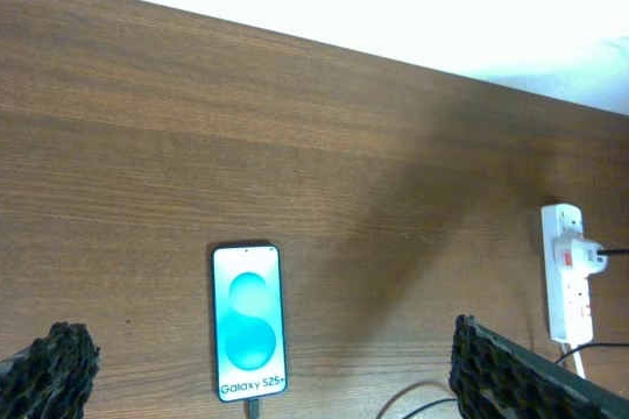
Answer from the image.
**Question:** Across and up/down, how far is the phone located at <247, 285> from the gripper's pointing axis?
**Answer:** 0.030 m left and 0.180 m down

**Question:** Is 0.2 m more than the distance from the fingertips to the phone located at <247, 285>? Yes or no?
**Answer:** No

